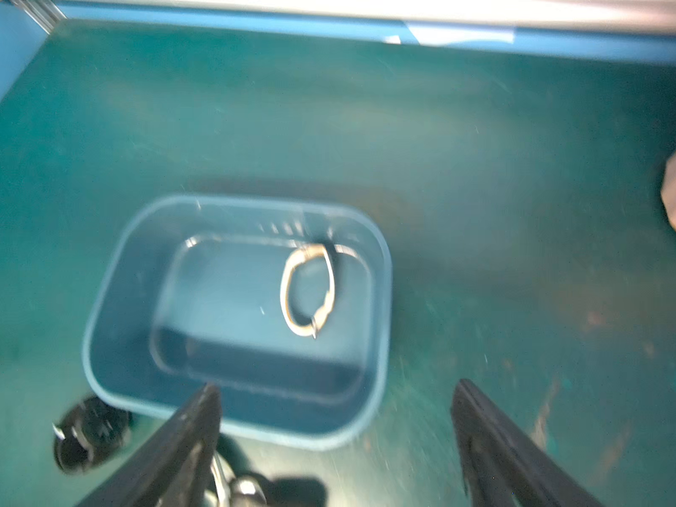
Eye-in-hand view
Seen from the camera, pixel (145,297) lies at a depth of 271mm.
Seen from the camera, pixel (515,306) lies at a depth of 271mm.
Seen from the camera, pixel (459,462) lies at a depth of 239mm.
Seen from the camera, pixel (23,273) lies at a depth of 327mm.
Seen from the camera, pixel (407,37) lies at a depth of 377mm.
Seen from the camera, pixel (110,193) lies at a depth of 350mm.
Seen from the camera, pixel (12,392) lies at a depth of 287mm.
